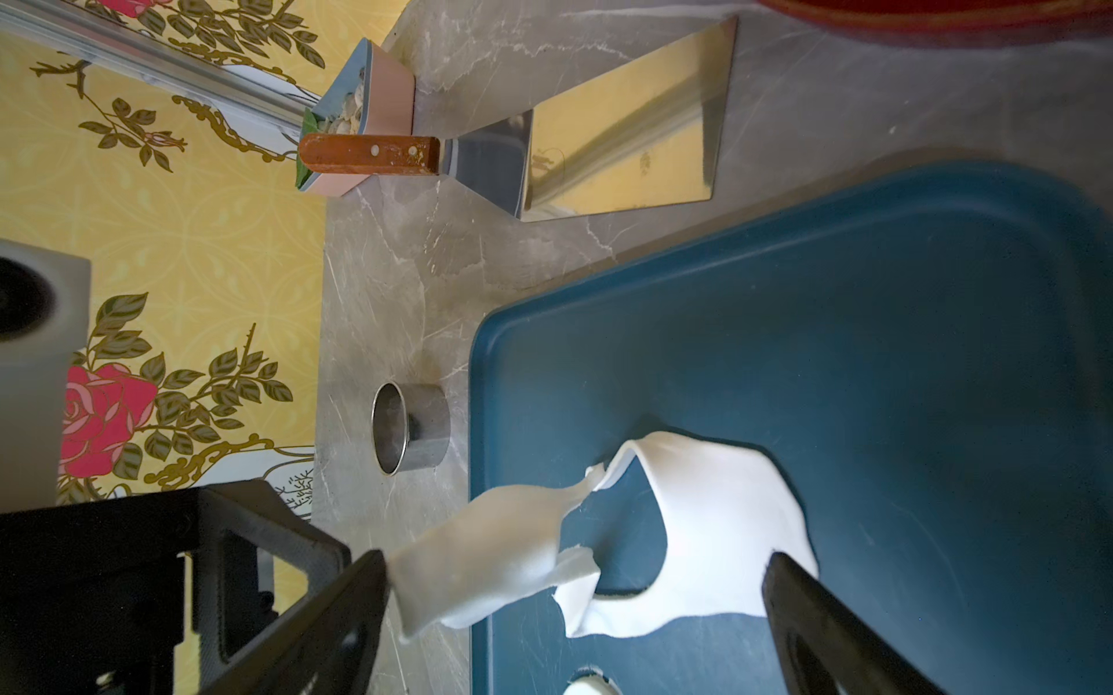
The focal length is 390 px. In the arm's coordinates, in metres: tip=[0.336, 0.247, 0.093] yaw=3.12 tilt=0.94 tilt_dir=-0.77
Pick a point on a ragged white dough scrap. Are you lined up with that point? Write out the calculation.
Ragged white dough scrap: at (732, 515)
Spot straight below the gripper: (706, 515)
Error right in the picture ≈ 0.009 m
Error up in the picture ≈ 0.002 m
Picture right, in the arm's axes = (cos(yaw), sin(yaw)) = (cos(3.12), sin(3.12)) = (-1.000, 0.022)
Picture up, in the arm's axes = (-sin(yaw), cos(yaw)) = (-0.022, -1.000)
Move = error right × picture right + error up × picture up = 0.009 × (-1.000, 0.022) + 0.002 × (-0.022, -1.000) = (-0.009, -0.002) m
Goal = tip + move = (0.336, 0.247) + (-0.009, -0.002) = (0.327, 0.245) m
Length of the move = √((-0.009)² + (-0.002)²) = 0.009 m
Lined up (within 0.02 m)? 0.009 < 0.02, so yes
